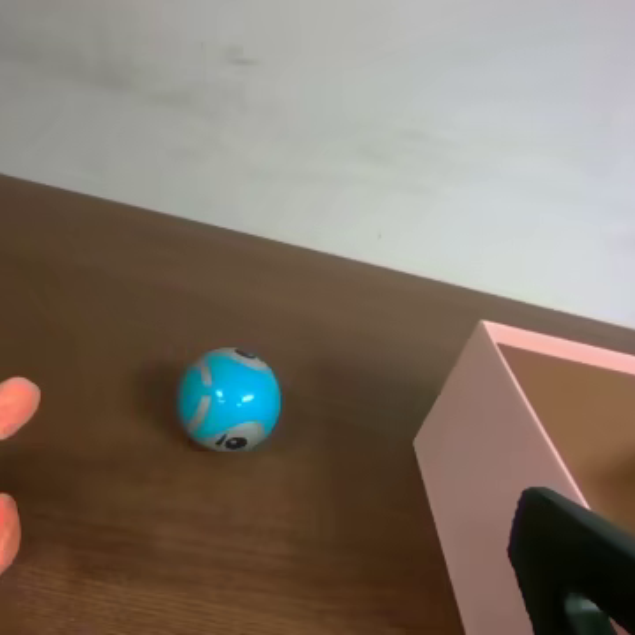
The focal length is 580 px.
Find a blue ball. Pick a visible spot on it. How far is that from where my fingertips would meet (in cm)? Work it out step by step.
Where the fingertips would meet: pixel (240, 521), depth ≈ 9.5 cm
Blue ball: pixel (230, 403), depth ≈ 31.1 cm
Ahead = object depth - fingertip depth = 31.1 - 9.5 = 21.6 cm
Right of the fingertips ≈ -0.8 cm
Down from the fingertips ≈ 1.2 cm
Total distance = √(ahead² + right² + down²) = √(21.6² + (-0.8)² + 1.2²) = 21.6 cm
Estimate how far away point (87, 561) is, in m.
0.26
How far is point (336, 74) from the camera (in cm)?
53.9
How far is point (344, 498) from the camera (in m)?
0.34
